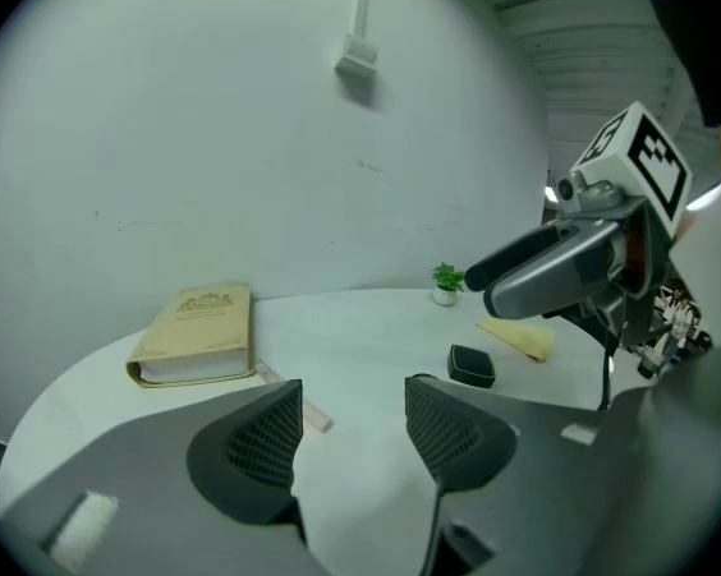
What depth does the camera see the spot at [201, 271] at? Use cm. About 32 cm.
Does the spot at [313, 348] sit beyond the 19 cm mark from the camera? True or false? True
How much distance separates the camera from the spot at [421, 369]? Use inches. Close to 10 in.
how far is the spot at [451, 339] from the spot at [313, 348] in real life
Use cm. Roughly 25 cm in a straight line.
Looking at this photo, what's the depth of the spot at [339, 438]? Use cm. I'd estimate 16 cm.
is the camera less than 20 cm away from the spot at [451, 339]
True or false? False
